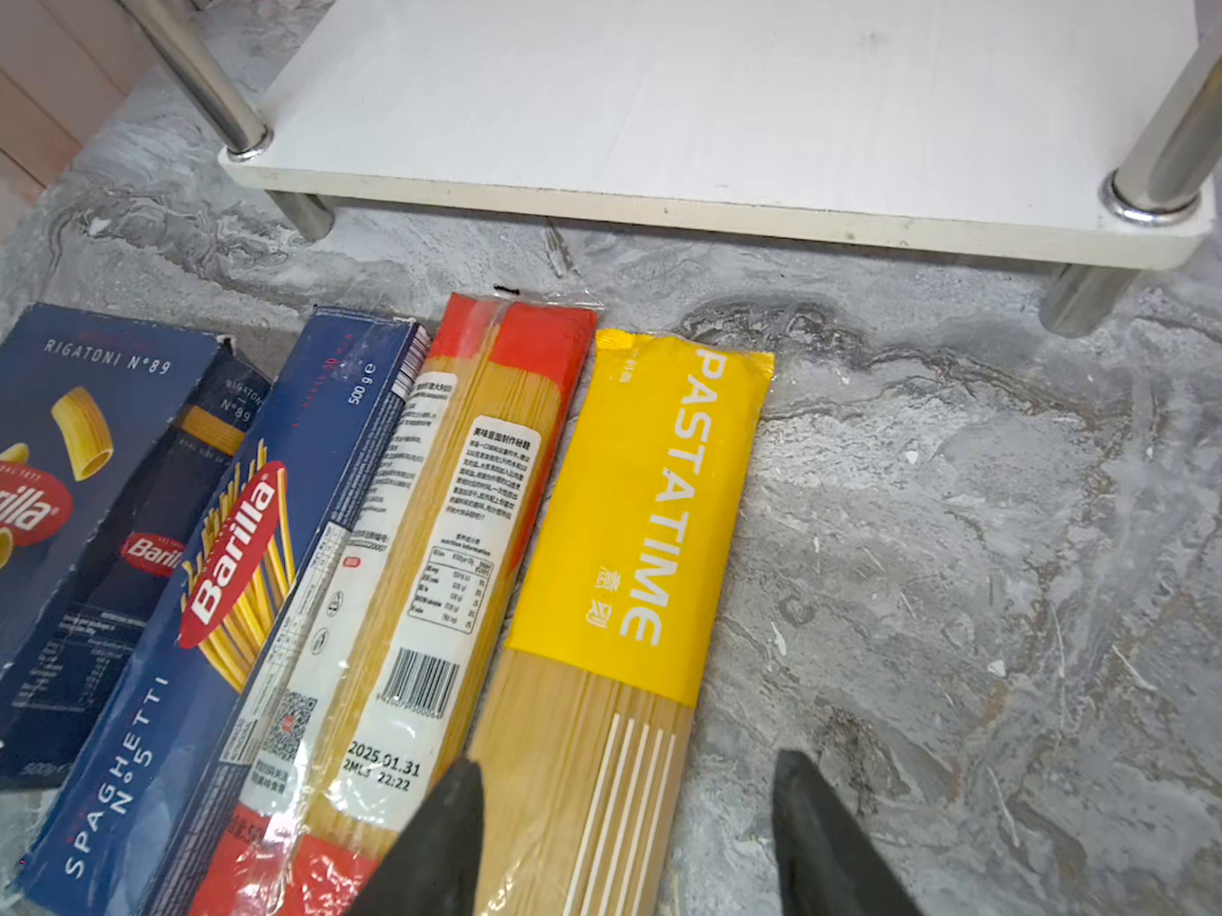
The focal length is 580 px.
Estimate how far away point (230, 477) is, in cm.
28.8
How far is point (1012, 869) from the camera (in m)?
0.195
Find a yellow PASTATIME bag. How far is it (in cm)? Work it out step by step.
Location: (617, 608)
Edges: (601, 674), (684, 341)
Span in the image = sqrt((684 - 601)^2 + (674 - 341)^2) = 343 px
Real span: about 14.6 cm
Depth = focal length * real span / span in the image = 580 * 14.6 / 343 = 24.7 cm
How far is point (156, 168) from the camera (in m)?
0.497
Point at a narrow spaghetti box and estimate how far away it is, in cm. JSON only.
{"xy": [118, 858], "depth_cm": 21.6}
